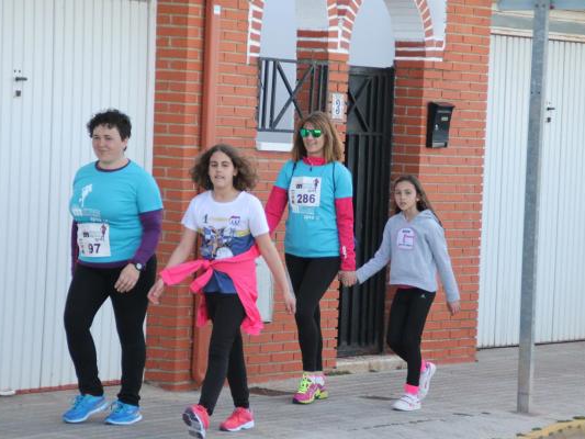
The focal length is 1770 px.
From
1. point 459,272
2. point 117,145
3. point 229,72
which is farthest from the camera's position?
point 459,272

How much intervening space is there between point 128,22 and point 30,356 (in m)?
2.36

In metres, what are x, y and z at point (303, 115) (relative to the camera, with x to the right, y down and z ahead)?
(0.08, -0.78, 13.32)

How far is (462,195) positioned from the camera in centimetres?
1471

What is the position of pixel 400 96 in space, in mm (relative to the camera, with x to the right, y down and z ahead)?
(879, -1009, 14446)

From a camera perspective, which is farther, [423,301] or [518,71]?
[518,71]

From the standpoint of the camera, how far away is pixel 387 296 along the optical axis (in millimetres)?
14511

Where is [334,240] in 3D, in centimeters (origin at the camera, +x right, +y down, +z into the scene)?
(28, 14, 1173)

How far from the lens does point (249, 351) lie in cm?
1284

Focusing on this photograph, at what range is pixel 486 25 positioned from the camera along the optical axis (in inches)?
583

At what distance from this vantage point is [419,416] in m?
11.6

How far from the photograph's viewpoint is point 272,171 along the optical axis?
1288 centimetres

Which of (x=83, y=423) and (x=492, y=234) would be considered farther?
(x=492, y=234)

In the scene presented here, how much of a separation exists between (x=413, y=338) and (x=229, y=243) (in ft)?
7.13

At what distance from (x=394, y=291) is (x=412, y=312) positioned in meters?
2.51

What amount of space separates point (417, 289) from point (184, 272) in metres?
2.31

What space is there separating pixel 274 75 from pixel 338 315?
2.21 meters

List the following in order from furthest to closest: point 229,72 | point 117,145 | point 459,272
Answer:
point 459,272 → point 229,72 → point 117,145

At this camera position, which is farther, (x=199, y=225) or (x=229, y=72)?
(x=229, y=72)

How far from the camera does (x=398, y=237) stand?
474 inches

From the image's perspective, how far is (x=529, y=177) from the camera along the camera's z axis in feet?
38.0

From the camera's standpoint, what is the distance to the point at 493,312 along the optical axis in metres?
15.8

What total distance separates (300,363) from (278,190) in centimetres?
199
